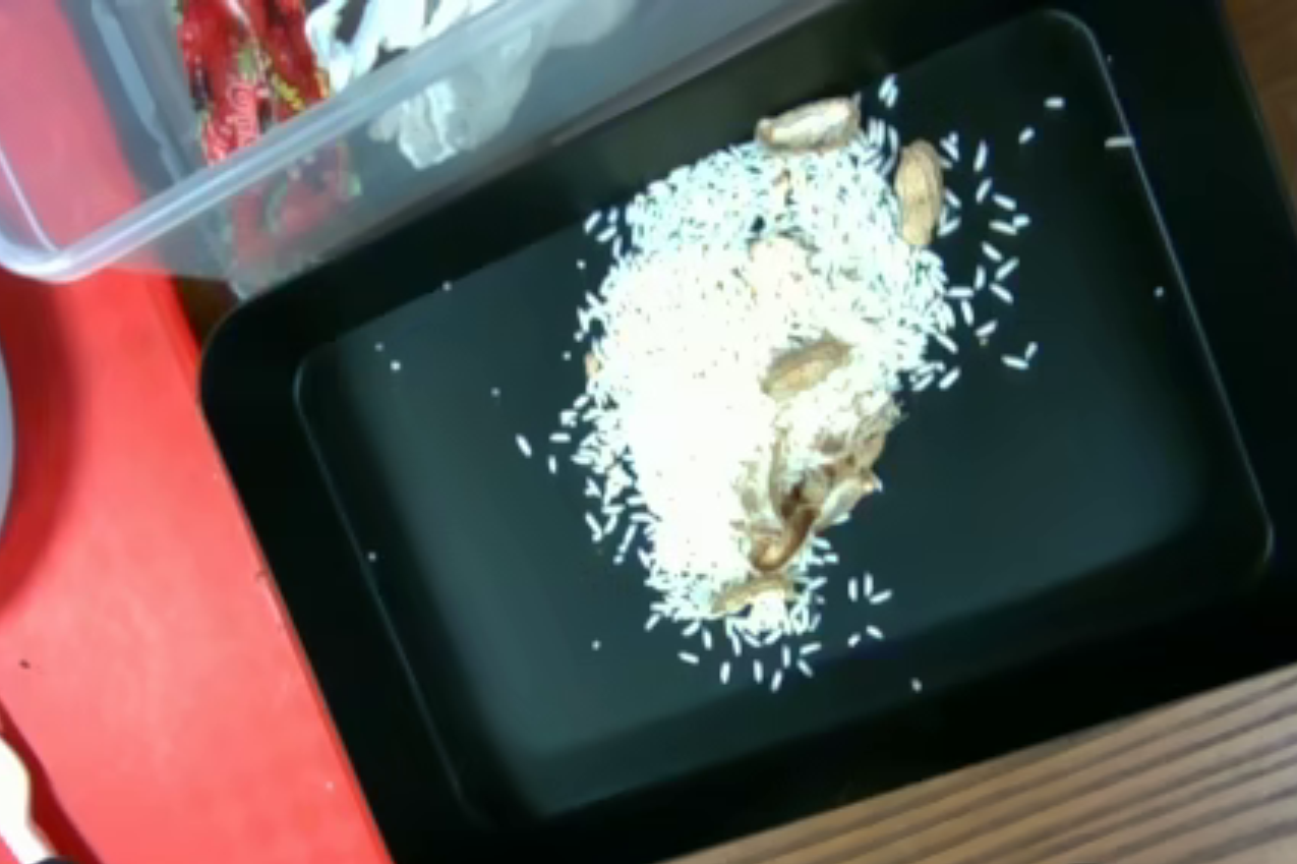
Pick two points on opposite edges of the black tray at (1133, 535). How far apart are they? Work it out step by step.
Physical span ≈ 19.1 cm
Edges: (669, 90), (915, 777)
Apparent span = √((915 - 669)² + (777 - 90)²) = 730 px
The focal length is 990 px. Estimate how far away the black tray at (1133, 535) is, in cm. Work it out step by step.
Depth = focal length · physical span / apparent span = 990 · 19.1 / 730 = 25.9 cm
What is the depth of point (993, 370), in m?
0.272
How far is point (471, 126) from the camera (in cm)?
25.8
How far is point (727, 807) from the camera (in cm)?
28.7
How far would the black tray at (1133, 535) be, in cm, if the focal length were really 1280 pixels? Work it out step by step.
Depth = focal length · physical span / apparent span = 1280 · 19.1 / 730 = 33.5 cm
